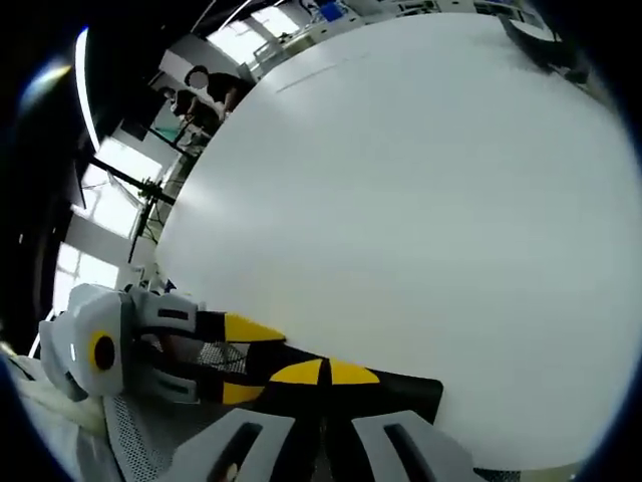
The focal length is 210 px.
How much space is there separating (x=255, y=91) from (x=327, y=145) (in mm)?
834

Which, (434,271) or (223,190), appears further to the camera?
(223,190)

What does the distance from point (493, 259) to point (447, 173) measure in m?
0.077

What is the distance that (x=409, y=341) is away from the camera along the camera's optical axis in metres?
0.118

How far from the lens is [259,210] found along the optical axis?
0.260 m

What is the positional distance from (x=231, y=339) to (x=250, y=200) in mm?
224

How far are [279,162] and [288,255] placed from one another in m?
0.158

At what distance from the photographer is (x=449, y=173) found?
13.5cm

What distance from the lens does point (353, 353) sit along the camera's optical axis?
5.33 inches

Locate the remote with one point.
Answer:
(401, 394)

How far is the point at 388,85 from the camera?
0.212 metres

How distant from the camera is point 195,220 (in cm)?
42.0

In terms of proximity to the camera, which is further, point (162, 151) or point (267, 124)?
point (162, 151)

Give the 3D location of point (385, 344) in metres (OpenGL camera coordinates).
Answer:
(0.041, -0.055, -0.126)

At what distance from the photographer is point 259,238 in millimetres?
238

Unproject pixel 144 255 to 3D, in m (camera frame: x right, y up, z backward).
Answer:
(-2.739, 0.061, -2.411)

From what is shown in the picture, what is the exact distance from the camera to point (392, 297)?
0.134m

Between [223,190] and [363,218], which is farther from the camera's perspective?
[223,190]
